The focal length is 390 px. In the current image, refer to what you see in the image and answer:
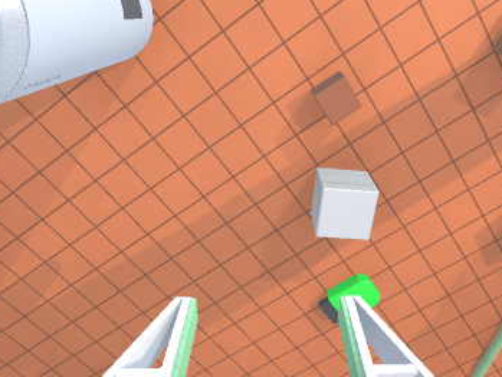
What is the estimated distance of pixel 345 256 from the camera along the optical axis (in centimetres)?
29.0

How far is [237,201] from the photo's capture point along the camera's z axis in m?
0.28

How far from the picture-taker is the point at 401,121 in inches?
9.66

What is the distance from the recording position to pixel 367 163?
0.26 metres

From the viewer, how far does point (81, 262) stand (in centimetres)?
30.2

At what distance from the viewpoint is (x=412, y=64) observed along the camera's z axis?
0.23 meters

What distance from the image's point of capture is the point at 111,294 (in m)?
0.31

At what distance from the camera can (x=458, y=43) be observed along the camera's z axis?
0.22 meters
